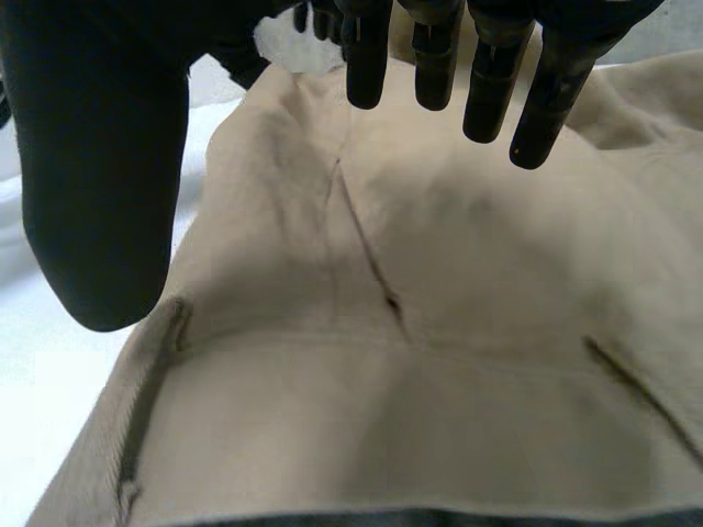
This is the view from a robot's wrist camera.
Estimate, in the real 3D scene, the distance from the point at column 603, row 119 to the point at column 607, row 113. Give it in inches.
0.4 in
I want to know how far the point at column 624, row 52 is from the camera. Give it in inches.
23.0 in
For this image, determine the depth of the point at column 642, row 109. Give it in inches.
15.5 in
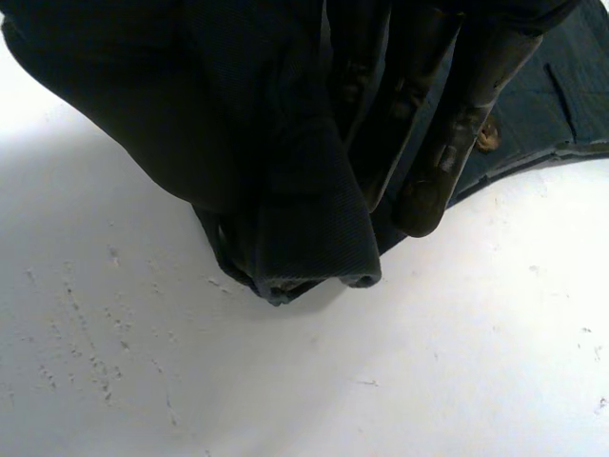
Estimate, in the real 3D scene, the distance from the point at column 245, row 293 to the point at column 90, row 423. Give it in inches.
2.1 in
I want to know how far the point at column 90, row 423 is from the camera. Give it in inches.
3.9 in
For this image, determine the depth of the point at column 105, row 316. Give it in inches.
4.2 in
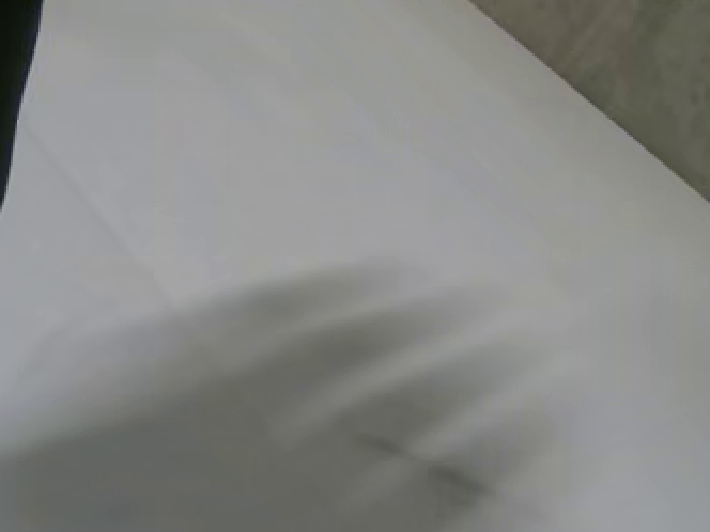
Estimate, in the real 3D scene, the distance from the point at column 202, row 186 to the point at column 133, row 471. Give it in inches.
4.6 in
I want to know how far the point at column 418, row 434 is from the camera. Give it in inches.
9.3 in
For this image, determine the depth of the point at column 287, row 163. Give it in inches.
12.5 in
